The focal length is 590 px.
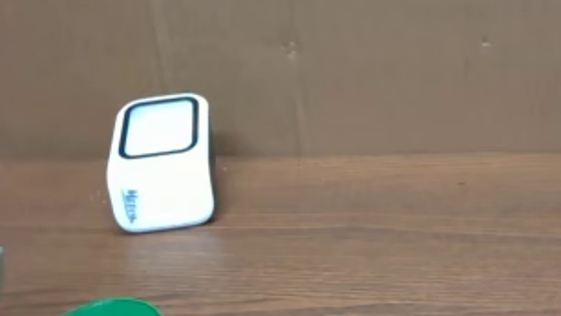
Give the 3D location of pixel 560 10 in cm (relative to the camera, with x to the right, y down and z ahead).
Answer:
(25.9, -13.7, 53.5)

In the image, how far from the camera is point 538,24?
0.545 meters

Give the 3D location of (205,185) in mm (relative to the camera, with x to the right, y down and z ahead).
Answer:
(-65, 24, 525)

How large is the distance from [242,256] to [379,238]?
112 mm

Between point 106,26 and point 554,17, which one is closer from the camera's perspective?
point 554,17

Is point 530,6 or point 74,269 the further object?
point 530,6

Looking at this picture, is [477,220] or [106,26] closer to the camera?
[477,220]

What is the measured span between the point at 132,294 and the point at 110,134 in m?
0.309

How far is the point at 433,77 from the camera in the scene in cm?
58.9

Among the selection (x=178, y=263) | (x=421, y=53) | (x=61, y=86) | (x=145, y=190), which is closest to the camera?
(x=178, y=263)

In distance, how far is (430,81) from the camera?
0.592 m

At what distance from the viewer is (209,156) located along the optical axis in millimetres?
533

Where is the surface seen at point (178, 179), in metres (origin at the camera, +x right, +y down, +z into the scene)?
(-0.087, 0.019, 0.520)

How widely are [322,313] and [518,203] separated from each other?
21.5cm

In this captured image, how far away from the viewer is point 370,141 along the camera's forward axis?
63.4cm

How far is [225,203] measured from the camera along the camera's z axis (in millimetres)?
574

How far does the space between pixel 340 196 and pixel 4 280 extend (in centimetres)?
29.6

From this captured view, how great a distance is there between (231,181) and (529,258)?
307mm

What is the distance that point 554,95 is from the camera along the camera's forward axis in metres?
0.565

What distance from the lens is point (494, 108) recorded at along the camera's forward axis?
0.585m

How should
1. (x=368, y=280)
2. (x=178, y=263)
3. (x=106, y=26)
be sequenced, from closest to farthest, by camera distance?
(x=368, y=280)
(x=178, y=263)
(x=106, y=26)

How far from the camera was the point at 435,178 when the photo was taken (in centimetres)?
56.7

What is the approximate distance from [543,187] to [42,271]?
442 mm
